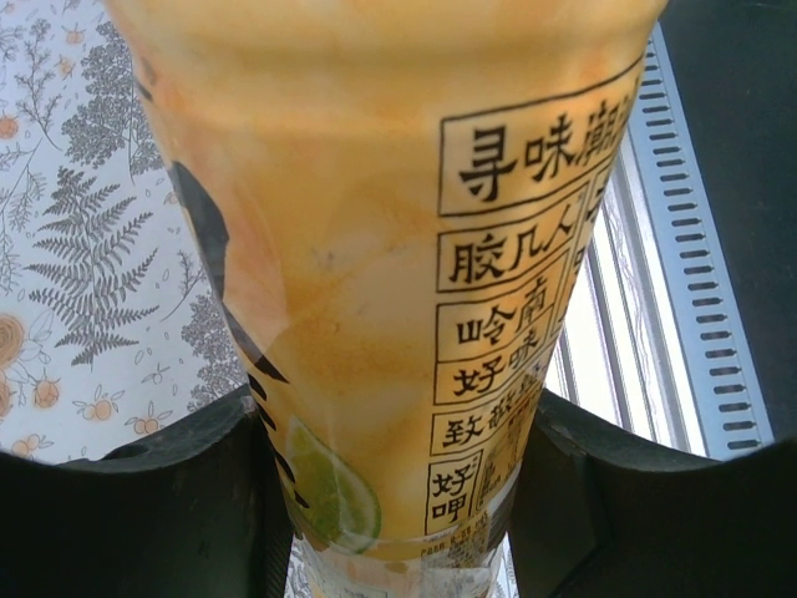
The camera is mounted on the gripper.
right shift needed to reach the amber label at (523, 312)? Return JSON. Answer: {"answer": true}
